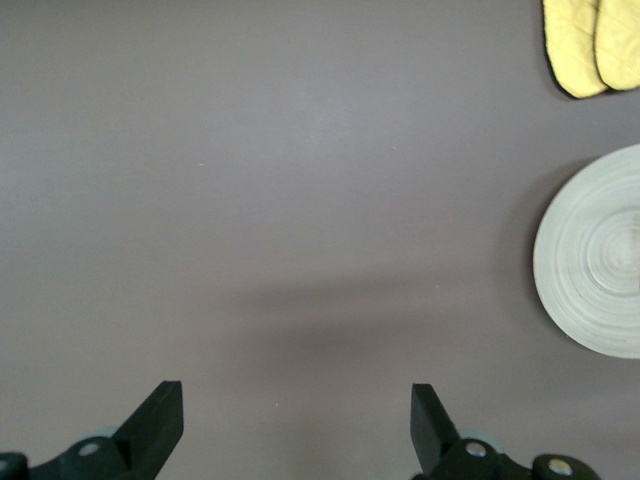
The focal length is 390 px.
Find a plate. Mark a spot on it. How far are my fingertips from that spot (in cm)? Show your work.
Where the fingertips would meet: pixel (298, 390), depth ~ 16.4 cm
Plate: pixel (587, 239), depth ~ 54.1 cm
Ahead = object depth - fingertip depth = 54.1 - 16.4 = 37.7 cm
Right of the fingertips ~ 38.2 cm
Down from the fingertips ~ -6.9 cm
Distance = sqrt(ahead**2 + right**2 + down**2) = sqrt(37.7**2 + 38.2**2 + (-6.9)**2) = 54.1 cm
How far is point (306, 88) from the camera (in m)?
0.544
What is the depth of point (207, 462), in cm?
63.2
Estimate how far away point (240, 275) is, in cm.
58.3
